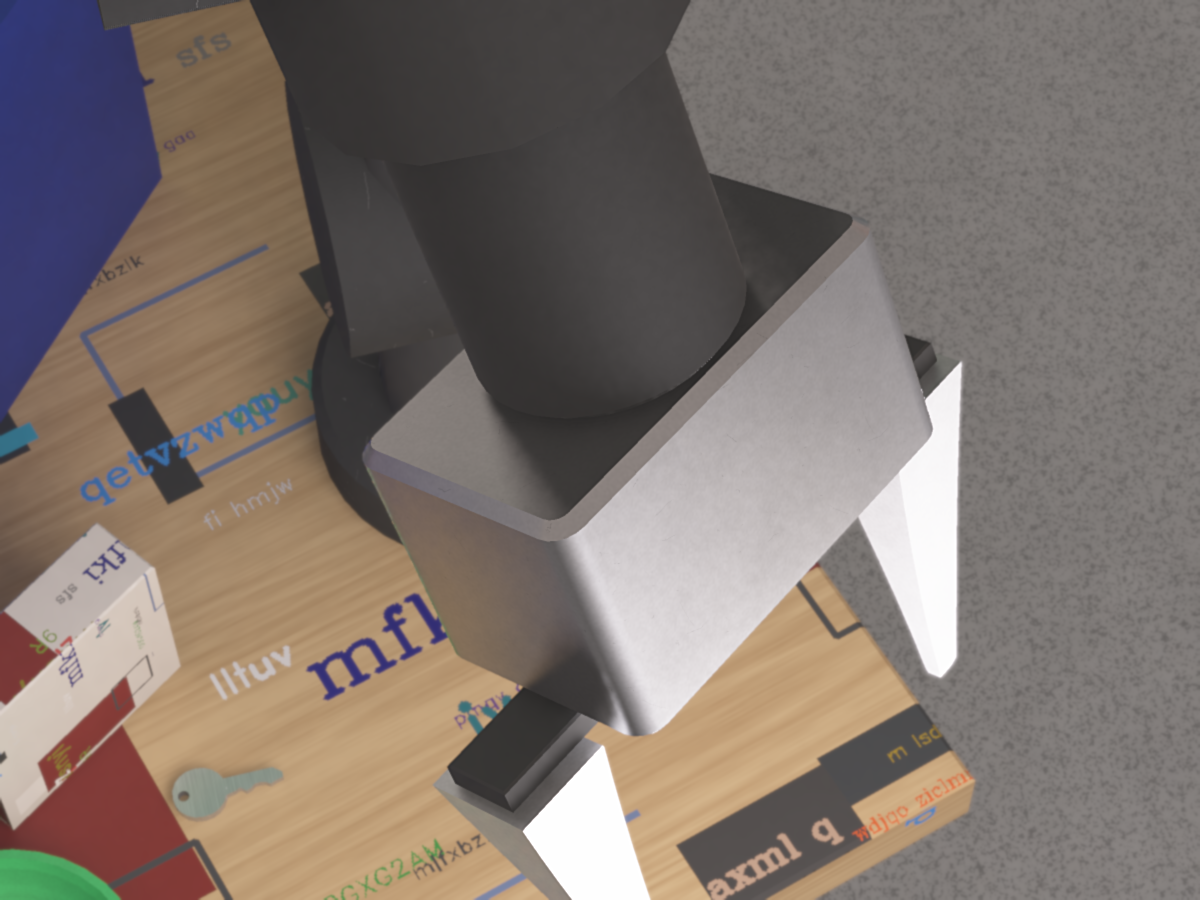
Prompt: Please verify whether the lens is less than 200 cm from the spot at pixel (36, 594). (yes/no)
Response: Yes

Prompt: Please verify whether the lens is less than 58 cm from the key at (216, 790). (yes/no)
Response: No

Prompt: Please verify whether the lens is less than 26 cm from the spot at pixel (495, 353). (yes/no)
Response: No

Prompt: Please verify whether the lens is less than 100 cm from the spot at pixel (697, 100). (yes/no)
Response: No

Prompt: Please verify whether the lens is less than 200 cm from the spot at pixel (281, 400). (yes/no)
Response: Yes

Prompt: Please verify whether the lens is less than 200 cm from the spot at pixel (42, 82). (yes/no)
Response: Yes

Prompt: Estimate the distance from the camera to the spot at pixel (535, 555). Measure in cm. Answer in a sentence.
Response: The camera is separated from the spot at pixel (535, 555) by 55.4 cm.

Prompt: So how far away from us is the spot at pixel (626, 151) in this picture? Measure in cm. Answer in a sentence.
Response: Relative to the camera, the spot at pixel (626, 151) sits at a depth of 53.1 cm.

